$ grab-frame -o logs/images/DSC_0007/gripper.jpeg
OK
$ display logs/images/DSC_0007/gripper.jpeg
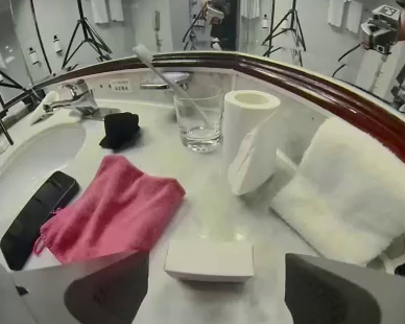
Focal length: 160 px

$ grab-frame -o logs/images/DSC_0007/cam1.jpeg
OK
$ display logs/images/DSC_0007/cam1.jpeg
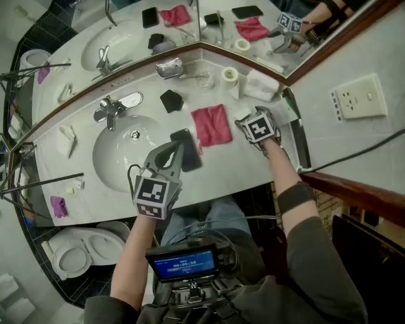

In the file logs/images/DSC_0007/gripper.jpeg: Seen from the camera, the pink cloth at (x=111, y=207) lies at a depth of seventeen centimetres.
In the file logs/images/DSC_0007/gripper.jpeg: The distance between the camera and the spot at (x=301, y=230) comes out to fourteen centimetres.
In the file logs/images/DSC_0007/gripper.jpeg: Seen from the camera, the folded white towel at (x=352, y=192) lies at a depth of ten centimetres.
